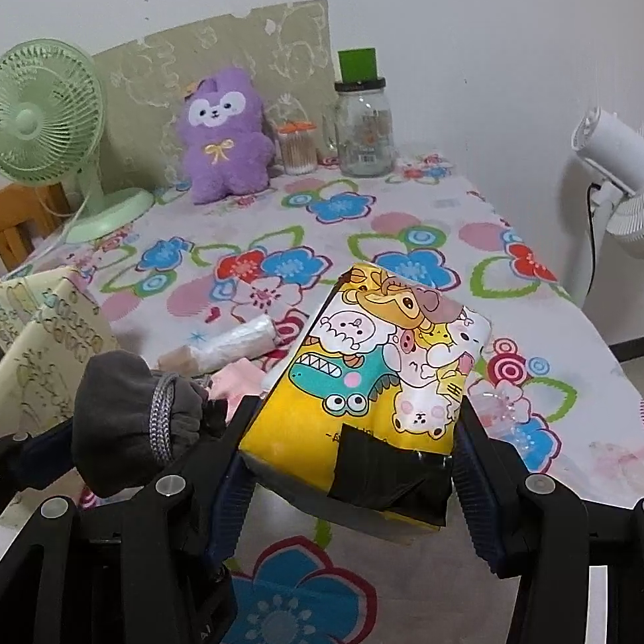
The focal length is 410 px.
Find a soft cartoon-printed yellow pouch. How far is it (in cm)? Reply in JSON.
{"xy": [356, 423], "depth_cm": 9.4}
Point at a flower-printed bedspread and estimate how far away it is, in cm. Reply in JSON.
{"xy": [344, 618], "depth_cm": 14.4}
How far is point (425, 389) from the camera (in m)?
0.10
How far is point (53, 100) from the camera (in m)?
0.38
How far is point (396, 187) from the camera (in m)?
0.54
